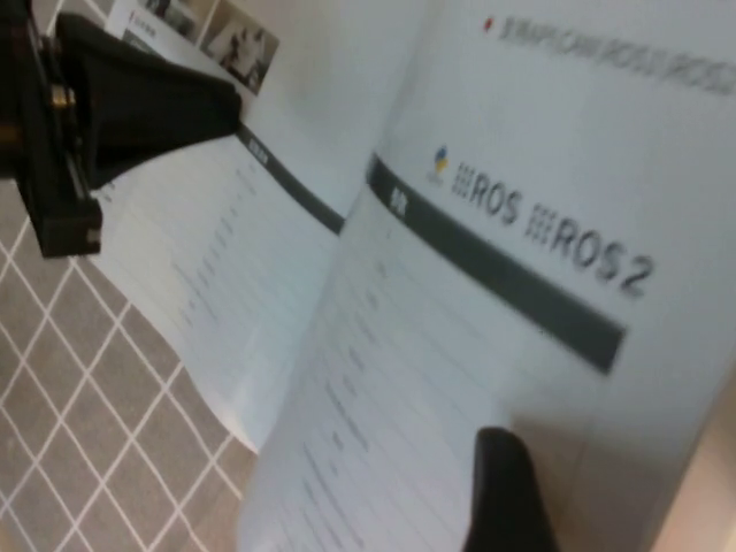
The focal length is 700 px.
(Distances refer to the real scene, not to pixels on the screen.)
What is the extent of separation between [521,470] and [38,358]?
0.40 meters

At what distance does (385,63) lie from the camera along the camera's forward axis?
0.933 feet

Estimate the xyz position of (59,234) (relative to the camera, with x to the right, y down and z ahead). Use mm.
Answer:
(-102, -19, 234)

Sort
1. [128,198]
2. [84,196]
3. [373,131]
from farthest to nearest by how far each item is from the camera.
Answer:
[128,198] → [373,131] → [84,196]

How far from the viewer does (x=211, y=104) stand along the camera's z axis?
30.9cm

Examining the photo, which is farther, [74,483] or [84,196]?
[74,483]

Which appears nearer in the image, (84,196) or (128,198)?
(84,196)

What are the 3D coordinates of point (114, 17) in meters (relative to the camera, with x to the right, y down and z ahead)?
(-0.134, -0.146, 0.375)

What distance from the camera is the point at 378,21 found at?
28.5cm

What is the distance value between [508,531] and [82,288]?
36.8cm

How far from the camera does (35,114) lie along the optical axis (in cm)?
24.2

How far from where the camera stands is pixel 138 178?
37.3 centimetres

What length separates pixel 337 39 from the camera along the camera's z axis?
29.7 cm

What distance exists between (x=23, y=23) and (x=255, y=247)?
13.0 cm

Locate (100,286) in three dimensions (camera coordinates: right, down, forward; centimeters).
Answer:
(-14.9, -0.3, 39.6)

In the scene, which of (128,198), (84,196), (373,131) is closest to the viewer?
(84,196)

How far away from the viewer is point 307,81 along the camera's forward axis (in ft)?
1.01

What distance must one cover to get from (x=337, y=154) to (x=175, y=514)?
0.689 ft

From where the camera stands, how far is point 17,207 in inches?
17.01

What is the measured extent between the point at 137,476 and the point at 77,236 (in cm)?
19.3

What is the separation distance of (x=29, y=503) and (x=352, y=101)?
32.9 cm

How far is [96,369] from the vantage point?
0.40m

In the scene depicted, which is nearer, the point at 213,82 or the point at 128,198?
the point at 213,82
